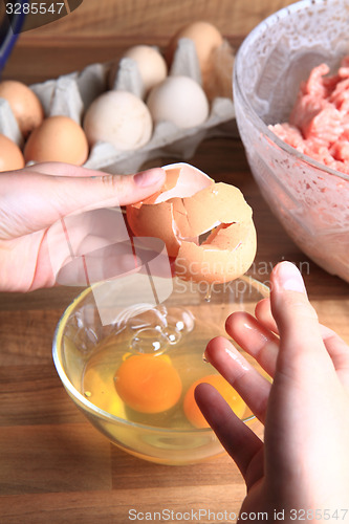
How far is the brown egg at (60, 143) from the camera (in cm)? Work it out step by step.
Edge pixels: (24, 148), (88, 148)
True size ~ 4.2 cm
Apparent size = 88 - 24 = 64 px
Focal length ~ 800 px
Depth = focal length * true size / apparent size = 800 * 4.2 / 64 = 52.5 cm
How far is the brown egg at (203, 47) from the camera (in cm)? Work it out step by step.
Edge pixels: (197, 21), (170, 66)
True size ~ 4.0 cm
Apparent size = sqrt((197 - 170)**2 + (66 - 21)**2) = 52 px
Depth = focal length * true size / apparent size = 800 * 4.0 / 52 = 61.5 cm
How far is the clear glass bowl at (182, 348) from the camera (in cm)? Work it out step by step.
Edge pixels: (62, 314), (253, 314)
True size ~ 10.3 cm
Apparent size = 253 - 62 = 191 px
Depth = focal length * true size / apparent size = 800 * 10.3 / 191 = 43.1 cm
